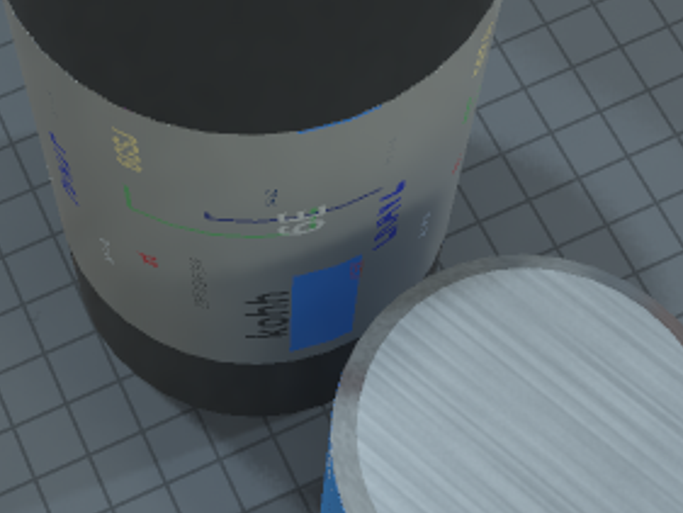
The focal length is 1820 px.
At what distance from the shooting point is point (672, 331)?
12.18 inches

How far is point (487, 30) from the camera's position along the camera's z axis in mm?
301

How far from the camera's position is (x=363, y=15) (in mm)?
254

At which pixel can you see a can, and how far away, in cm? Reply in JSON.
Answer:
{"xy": [516, 489], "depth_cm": 29.8}

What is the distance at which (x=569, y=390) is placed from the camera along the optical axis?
0.999 ft

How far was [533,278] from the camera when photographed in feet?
1.022
